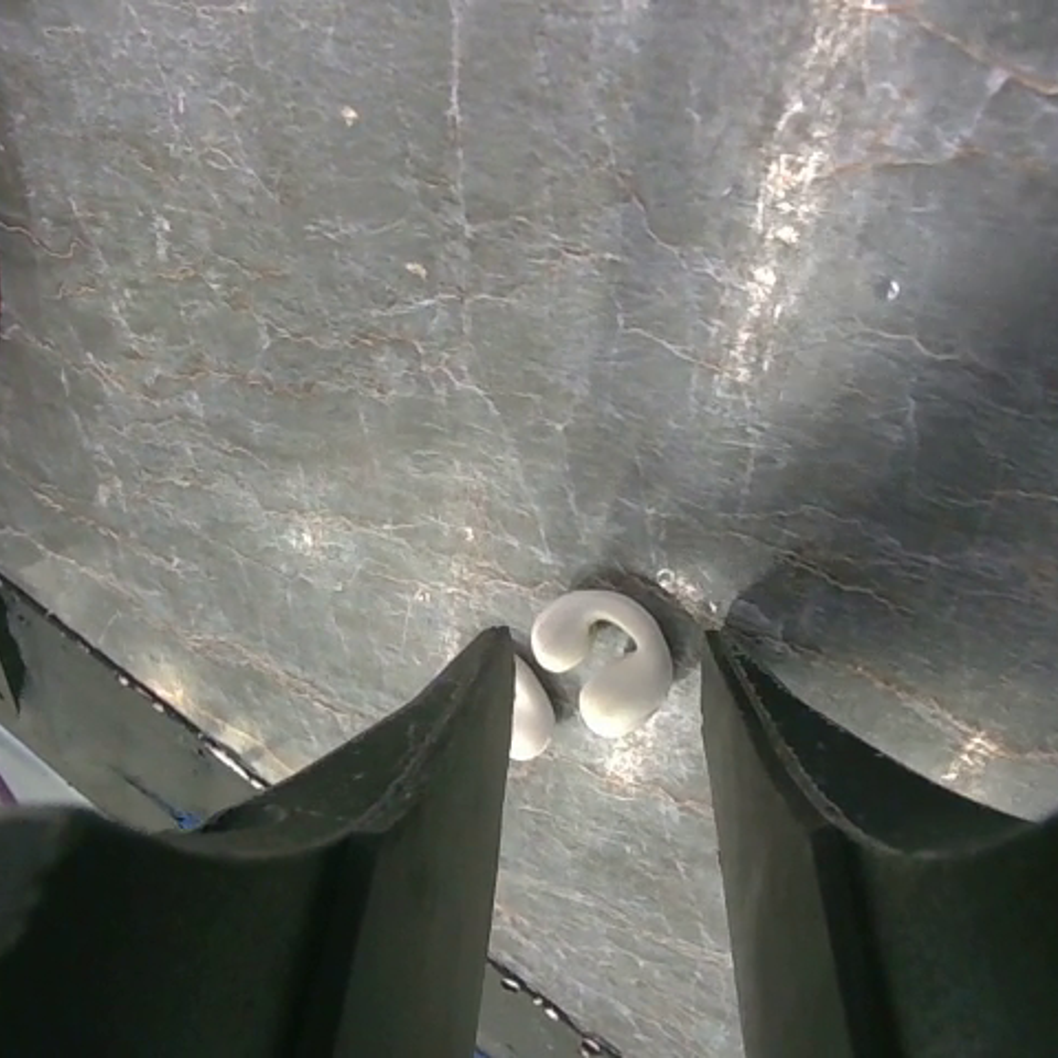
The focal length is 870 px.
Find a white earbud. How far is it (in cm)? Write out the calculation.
Pixel: (532, 717)
Opposite edges: (530, 760), (535, 676)
Size in pixels = √((535 − 530)² + (760 − 676)²) = 84 px
Real size ≈ 1.8 cm
Distance = focal length × real size ÷ size in pixels = 870 × 1.8 ÷ 84 = 18.6 cm
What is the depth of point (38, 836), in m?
0.034
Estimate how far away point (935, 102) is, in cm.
9.7
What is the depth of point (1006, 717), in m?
0.128
